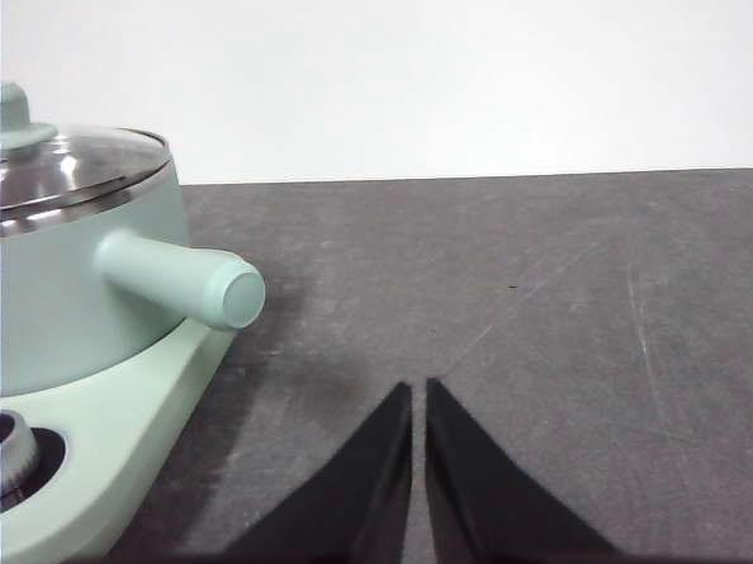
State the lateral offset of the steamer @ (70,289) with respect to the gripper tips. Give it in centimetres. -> 16.3 centimetres to the left
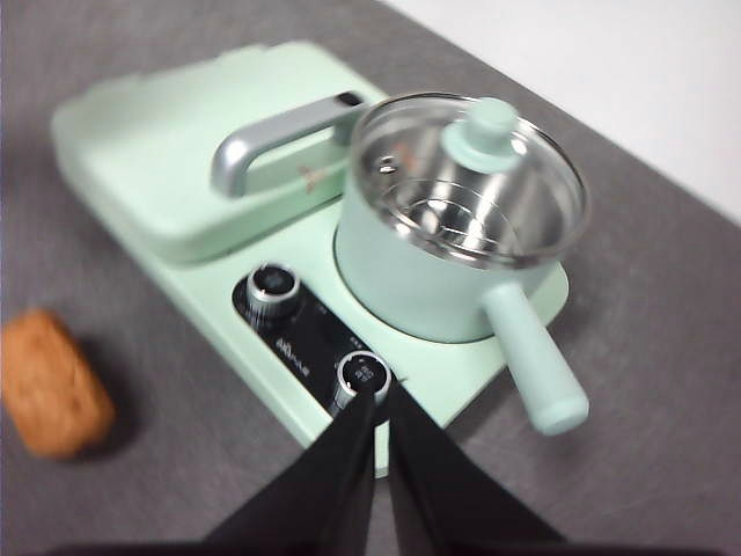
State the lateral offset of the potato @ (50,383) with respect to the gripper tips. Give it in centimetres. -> 18.5 centimetres to the left
